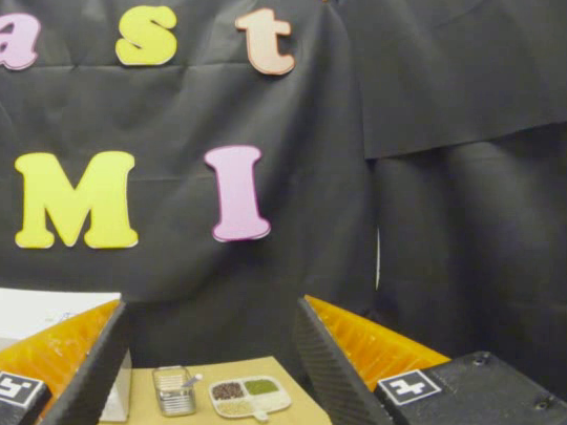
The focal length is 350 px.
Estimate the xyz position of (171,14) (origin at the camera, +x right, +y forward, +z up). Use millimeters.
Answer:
(-340, 890, 755)

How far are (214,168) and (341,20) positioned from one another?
86.2 cm

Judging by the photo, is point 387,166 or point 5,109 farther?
point 387,166

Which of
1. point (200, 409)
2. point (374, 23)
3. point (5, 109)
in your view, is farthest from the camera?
point (374, 23)

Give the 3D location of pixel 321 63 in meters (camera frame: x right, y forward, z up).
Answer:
(0.164, 1.091, 0.593)

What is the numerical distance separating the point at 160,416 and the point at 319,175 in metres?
0.90

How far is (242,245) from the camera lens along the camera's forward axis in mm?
1009

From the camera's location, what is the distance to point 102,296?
694 mm

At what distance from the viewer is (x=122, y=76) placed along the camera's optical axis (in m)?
0.84

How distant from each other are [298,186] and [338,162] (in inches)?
6.65

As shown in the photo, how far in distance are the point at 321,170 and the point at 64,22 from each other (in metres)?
1.03

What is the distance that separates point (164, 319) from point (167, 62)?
918 mm

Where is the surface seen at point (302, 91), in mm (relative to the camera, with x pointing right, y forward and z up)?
(80, 1049, 448)

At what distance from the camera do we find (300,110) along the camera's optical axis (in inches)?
41.25

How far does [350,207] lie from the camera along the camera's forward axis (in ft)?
3.69

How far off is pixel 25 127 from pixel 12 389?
1.00 metres

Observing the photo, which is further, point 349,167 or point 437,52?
point 349,167

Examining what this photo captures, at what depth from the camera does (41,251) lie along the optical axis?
76.9 cm

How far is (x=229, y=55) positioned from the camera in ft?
3.19

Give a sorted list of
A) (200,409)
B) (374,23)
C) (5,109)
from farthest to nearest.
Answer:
(374,23) → (5,109) → (200,409)

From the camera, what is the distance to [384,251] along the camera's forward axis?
1101 mm

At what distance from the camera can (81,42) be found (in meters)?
0.77
